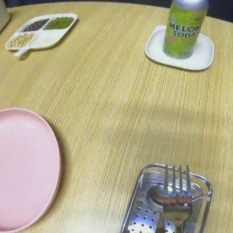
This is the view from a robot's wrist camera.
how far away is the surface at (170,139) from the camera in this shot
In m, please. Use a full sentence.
The estimated depth of the surface at (170,139) from the camera is 0.321 metres.
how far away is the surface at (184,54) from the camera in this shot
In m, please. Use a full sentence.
The estimated depth of the surface at (184,54) from the camera is 0.398 metres.
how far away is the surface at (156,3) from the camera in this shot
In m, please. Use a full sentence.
The estimated depth of the surface at (156,3) from the camera is 0.590 metres.
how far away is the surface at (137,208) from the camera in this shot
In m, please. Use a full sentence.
The estimated depth of the surface at (137,208) from the camera is 0.248 metres.
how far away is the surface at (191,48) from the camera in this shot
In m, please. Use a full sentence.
The estimated depth of the surface at (191,48) from the camera is 0.386 metres.
